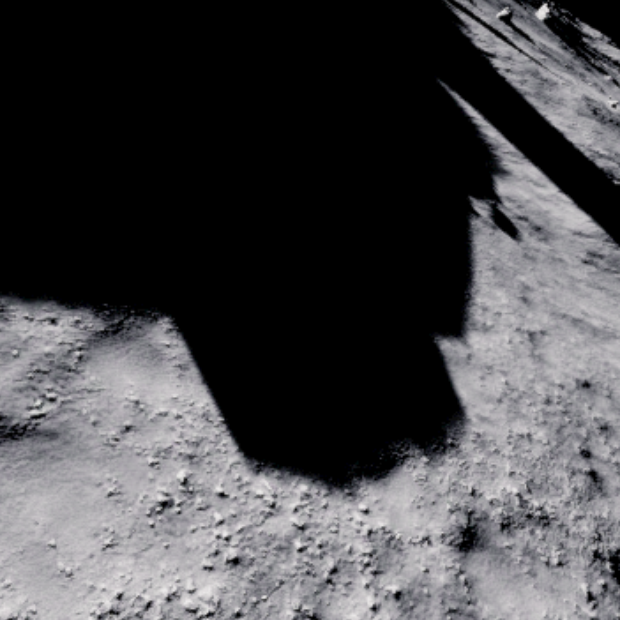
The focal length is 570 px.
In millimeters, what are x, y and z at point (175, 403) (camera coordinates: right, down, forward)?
(-1261, 837, 5263)

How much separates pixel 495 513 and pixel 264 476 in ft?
9.72

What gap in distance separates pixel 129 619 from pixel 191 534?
30.1 inches

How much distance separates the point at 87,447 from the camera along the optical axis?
4.45m

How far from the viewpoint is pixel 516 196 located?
16.5 meters

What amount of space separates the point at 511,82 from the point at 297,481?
24777 mm

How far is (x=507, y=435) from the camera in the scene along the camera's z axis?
26.9ft

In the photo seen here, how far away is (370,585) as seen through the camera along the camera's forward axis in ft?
17.3

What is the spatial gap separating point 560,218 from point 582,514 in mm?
11126

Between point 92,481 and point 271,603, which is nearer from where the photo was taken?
point 92,481

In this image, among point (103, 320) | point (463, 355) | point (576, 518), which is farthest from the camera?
point (463, 355)

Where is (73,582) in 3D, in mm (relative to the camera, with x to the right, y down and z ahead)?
(-1568, 1749, 3810)

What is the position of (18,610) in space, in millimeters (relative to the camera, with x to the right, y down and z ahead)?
(-1788, 1800, 3517)

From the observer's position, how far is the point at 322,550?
520 cm

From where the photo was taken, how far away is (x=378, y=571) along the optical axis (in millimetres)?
5436

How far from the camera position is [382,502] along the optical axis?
6.03 m

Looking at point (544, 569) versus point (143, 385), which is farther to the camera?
point (544, 569)

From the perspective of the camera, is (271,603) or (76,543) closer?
(76,543)

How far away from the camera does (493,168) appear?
17187 millimetres

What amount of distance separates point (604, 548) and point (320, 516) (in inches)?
161

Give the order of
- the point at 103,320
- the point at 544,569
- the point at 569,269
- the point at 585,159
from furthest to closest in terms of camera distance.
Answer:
the point at 585,159
the point at 569,269
the point at 544,569
the point at 103,320

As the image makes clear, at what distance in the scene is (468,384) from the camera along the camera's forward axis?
8.54 m

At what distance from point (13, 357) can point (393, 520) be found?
3.84 meters
